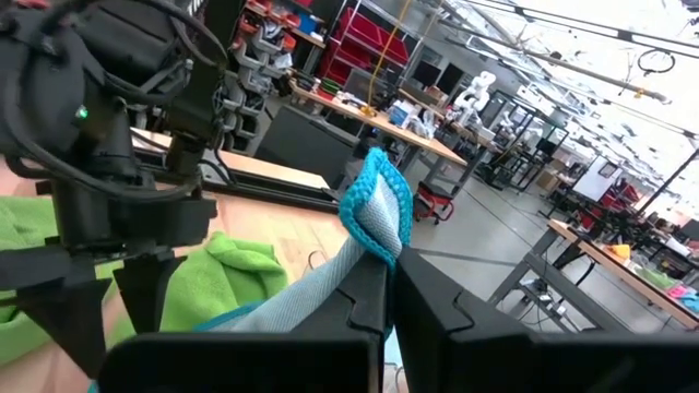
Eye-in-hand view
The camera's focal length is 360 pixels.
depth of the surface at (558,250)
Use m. 2.69
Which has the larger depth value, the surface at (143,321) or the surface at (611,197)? surface at (611,197)
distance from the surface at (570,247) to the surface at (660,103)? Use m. 3.23
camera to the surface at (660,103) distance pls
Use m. 4.38
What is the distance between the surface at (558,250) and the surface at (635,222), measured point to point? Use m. 0.55
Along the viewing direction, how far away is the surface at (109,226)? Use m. 0.24
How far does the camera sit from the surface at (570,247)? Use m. 2.64
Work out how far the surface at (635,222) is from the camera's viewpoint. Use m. 2.54
